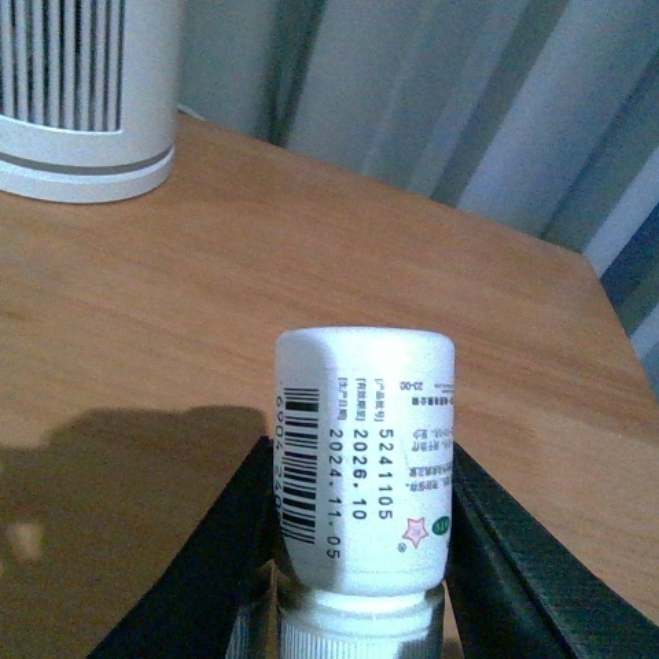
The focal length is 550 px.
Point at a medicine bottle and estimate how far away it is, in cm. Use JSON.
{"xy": [364, 455], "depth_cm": 7.6}
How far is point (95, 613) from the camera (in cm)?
14.2
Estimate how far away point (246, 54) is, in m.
0.45
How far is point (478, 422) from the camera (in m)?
0.24
